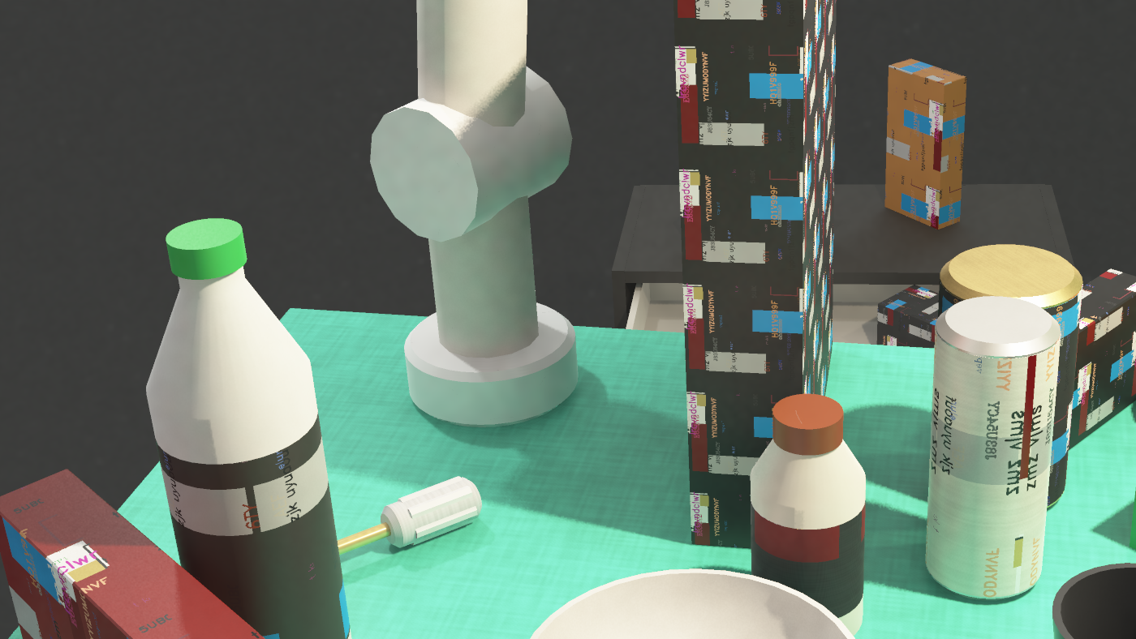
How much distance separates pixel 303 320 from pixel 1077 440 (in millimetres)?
478

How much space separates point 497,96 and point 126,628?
34.8 cm

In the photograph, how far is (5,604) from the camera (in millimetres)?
2366

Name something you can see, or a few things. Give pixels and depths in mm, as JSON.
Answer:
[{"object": "can", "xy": [991, 445], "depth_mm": 737}]

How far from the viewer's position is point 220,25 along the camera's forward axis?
476.7 centimetres

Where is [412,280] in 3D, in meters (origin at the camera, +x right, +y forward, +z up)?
(-0.294, 3.214, 0.073)

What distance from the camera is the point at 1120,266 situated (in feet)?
10.13

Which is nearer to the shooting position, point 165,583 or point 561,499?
point 165,583

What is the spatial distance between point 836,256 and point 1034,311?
1333 millimetres

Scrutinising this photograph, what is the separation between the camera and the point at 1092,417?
895mm

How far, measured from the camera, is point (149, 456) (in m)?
2.70

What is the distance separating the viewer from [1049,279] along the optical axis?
2.609 feet

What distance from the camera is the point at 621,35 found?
4467 millimetres

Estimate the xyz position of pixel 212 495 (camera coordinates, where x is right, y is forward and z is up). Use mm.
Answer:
(-144, 689, -71)

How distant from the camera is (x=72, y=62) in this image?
4552 millimetres

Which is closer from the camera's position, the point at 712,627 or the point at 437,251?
the point at 712,627

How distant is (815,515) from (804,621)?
0.147ft

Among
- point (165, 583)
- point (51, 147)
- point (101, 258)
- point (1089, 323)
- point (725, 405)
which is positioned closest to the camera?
point (165, 583)
